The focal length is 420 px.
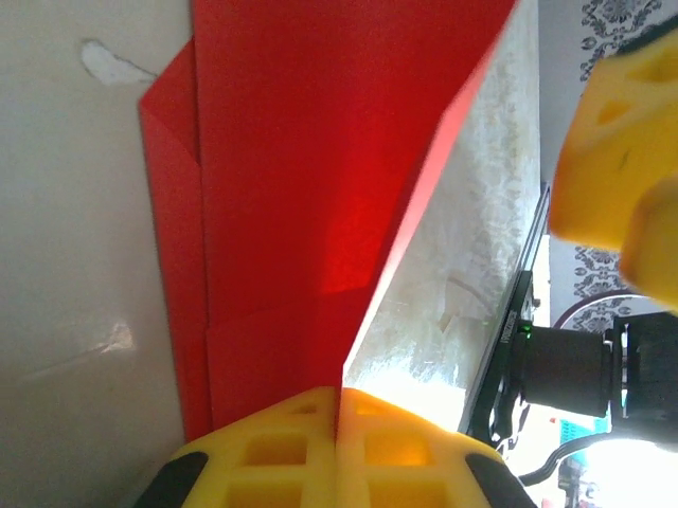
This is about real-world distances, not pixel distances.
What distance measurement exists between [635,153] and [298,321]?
0.217 feet

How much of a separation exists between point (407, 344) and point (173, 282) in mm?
111

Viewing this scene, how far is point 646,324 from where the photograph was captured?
28.0 cm

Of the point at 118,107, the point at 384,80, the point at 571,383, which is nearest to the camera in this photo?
the point at 118,107

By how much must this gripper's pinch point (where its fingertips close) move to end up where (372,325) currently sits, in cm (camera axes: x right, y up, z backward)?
(1.2, 1.2, -4.0)

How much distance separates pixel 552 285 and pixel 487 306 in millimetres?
400

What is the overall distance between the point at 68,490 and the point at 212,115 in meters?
0.060

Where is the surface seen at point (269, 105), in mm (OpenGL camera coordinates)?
(-11, 27, -73)

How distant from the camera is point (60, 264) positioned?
2.16 inches

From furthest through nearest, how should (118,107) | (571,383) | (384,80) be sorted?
1. (571,383)
2. (384,80)
3. (118,107)

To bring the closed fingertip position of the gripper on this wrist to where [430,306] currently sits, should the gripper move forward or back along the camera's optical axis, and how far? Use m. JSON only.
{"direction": "forward", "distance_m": 0.087}

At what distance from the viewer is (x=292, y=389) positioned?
88 mm

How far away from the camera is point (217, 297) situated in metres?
0.074

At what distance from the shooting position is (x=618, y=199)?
6.9 centimetres

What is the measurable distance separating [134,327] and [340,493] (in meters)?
0.039

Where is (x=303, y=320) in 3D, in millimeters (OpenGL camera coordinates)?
(-6, -13, -87)

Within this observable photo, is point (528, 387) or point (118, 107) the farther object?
point (528, 387)

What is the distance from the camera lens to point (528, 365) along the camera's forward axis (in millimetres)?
310

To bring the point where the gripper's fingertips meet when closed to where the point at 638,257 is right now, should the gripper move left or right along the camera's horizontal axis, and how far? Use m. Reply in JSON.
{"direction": "right", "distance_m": 0.039}

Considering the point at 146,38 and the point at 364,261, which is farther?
the point at 364,261

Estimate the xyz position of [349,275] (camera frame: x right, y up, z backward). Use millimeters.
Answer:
(4, -4, -93)

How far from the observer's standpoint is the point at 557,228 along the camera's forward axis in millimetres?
72

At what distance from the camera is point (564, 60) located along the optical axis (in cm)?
47.6

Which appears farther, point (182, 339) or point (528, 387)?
point (528, 387)

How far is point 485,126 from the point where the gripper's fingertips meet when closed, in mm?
214

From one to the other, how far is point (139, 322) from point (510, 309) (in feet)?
1.098

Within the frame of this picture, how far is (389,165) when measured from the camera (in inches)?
3.53
